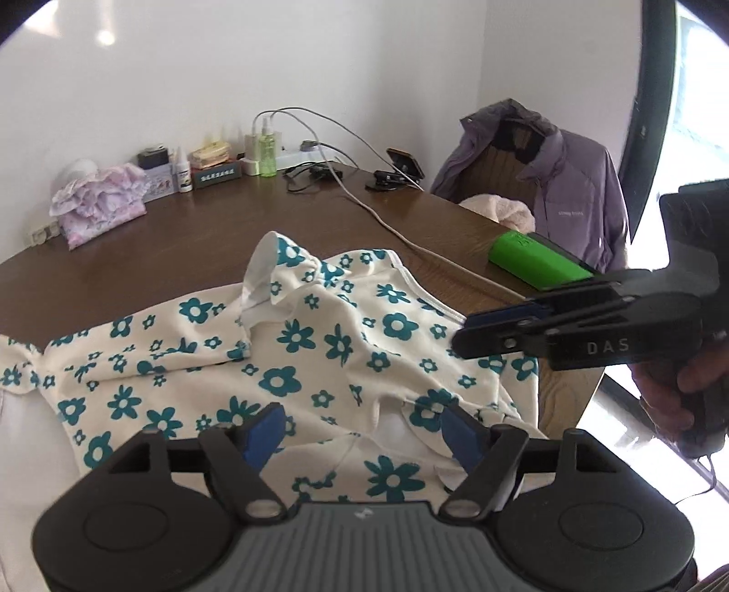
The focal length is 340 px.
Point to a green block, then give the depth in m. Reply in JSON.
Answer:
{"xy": [537, 262], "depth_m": 0.354}

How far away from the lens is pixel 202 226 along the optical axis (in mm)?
438

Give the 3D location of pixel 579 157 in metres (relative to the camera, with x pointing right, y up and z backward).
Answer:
(0.530, 0.425, -0.635)

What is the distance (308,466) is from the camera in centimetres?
16.9

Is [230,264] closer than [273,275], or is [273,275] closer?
[273,275]

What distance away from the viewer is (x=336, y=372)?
0.236 m

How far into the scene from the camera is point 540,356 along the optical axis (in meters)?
0.166

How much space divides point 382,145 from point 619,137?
81.8 cm

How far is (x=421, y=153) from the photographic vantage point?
41.46 inches

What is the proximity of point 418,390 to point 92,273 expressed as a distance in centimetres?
43.0

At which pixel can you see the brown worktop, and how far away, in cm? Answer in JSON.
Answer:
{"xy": [159, 255], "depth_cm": 37.1}

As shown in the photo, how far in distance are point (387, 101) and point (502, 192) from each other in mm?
435

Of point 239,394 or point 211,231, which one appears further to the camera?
point 211,231

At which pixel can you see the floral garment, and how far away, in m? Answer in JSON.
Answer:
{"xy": [291, 346], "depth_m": 0.254}

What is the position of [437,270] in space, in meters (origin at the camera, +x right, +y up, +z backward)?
(0.081, 0.066, -0.368)

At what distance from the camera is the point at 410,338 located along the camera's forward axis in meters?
0.271

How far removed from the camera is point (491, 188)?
2.751ft

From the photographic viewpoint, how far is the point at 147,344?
0.802 feet

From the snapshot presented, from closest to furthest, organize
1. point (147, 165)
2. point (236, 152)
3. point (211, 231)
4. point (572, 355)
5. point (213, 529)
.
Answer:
point (213, 529)
point (572, 355)
point (211, 231)
point (147, 165)
point (236, 152)

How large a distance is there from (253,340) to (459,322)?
179 mm
